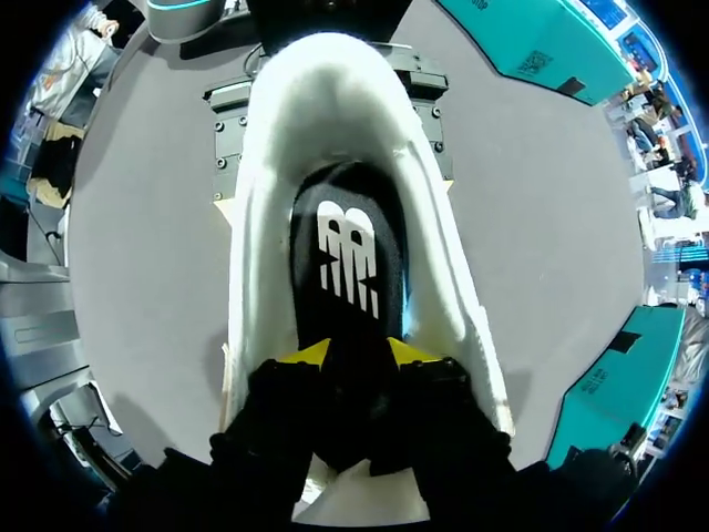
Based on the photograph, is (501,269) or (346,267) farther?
(501,269)

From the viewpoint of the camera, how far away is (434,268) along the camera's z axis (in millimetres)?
77

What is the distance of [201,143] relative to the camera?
15.1 centimetres

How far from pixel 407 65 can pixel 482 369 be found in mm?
137

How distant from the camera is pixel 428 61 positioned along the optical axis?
8.9 centimetres

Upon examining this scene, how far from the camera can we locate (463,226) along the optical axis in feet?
0.538

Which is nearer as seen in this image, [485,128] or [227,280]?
[227,280]

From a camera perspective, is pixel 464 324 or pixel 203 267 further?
pixel 203 267

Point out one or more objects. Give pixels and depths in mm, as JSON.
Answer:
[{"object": "insole", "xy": [346, 255], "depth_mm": 112}]

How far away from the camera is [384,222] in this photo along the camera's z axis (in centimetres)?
11.1

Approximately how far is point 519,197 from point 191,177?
0.281 metres

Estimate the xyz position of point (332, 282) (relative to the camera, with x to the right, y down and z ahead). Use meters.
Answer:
(-0.013, 0.013, 0.112)

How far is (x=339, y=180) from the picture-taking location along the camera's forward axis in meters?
0.111

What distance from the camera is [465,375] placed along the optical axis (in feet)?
0.226

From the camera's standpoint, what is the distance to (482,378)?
0.204 ft

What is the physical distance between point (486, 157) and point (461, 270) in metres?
0.153

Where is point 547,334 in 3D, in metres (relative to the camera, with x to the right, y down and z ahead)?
(0.186, 0.078, 0.167)

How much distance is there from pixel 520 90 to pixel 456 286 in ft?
0.935
